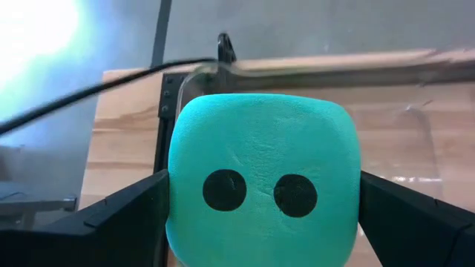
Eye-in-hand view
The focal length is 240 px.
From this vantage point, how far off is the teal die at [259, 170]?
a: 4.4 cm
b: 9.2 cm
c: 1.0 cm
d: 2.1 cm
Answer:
b
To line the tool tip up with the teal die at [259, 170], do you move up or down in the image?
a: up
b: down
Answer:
a
